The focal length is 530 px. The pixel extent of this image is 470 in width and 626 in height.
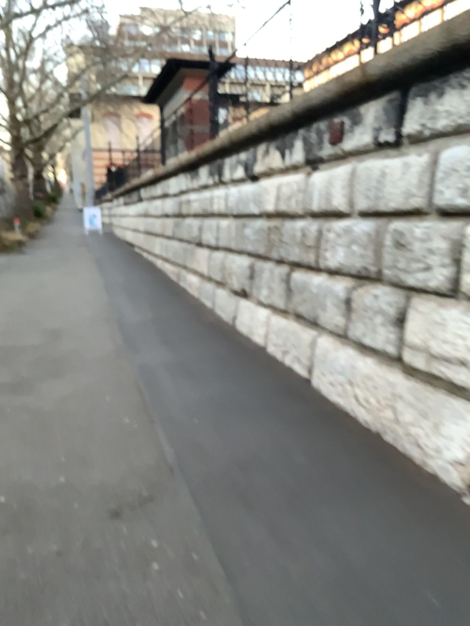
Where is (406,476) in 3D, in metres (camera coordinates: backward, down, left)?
(-2.90, 0.94, -0.94)

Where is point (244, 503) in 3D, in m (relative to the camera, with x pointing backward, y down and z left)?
(-2.63, 0.98, -0.05)

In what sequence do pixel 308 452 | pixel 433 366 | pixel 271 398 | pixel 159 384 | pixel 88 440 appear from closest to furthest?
pixel 433 366, pixel 308 452, pixel 88 440, pixel 271 398, pixel 159 384

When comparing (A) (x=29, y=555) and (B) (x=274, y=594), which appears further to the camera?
(A) (x=29, y=555)

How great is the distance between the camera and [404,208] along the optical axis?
3.32m

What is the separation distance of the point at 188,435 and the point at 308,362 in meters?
1.52

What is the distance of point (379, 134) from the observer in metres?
3.64

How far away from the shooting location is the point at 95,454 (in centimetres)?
321

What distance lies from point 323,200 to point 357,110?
0.78m

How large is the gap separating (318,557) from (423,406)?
1190 mm

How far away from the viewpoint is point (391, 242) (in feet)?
11.2

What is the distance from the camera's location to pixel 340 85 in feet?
12.9

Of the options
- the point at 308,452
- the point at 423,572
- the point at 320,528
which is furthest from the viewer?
the point at 308,452

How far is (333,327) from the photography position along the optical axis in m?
4.23

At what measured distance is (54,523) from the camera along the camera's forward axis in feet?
8.22

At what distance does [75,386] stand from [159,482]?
6.16 ft

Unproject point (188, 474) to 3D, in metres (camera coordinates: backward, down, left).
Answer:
(-2.92, 0.93, 0.25)

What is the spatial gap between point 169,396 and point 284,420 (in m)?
0.99

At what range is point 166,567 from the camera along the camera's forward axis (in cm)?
217

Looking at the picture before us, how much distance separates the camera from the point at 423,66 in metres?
3.10

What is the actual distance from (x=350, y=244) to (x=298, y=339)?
1.22 m

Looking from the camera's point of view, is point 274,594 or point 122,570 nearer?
point 274,594

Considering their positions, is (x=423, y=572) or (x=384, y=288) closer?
(x=423, y=572)
